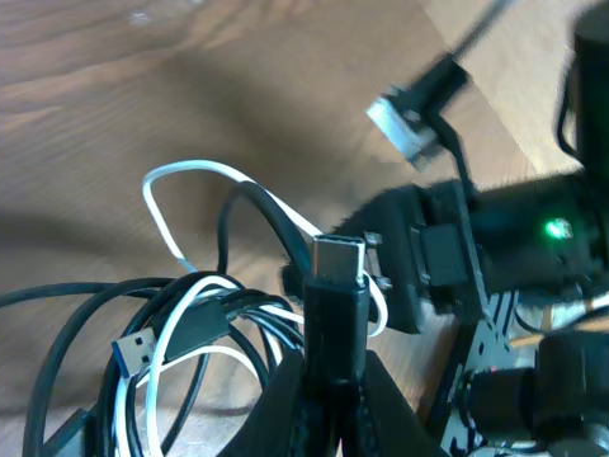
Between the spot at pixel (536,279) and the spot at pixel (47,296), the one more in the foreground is the spot at pixel (536,279).
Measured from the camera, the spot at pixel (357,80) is 52 centimetres away.
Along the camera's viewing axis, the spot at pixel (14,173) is 26 centimetres out.
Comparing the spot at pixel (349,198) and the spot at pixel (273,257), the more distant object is the spot at pixel (349,198).
